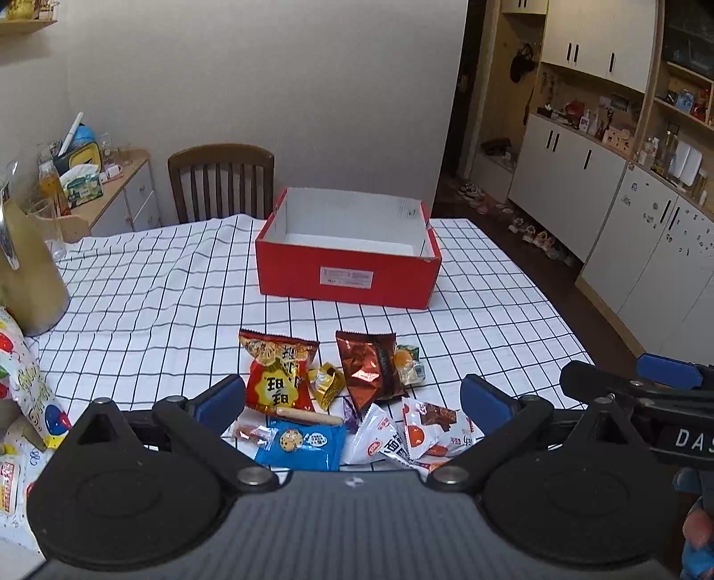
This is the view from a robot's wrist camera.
What distance is the spot at pixel x=147, y=107 from the camera at? (Unit: inches)
=> 37
I want to know how far the black-and-white checked tablecloth located at x=156, y=304 is from the camera. (Unit: inches)
=> 20
I want to know how far the spot at pixel x=491, y=171 is from the camera. (Unit: inches)
=> 107
Of the spot at pixel x=536, y=241 and the spot at pixel x=227, y=63, which one is farther from the camera?
=> spot at pixel x=536, y=241
Seen from the camera, which is farther off, the spot at pixel x=92, y=260 or the spot at pixel x=242, y=81?
=> spot at pixel x=242, y=81
Estimate how far from the lens the spot at pixel x=470, y=292 is. (Unit: inches)
=> 24
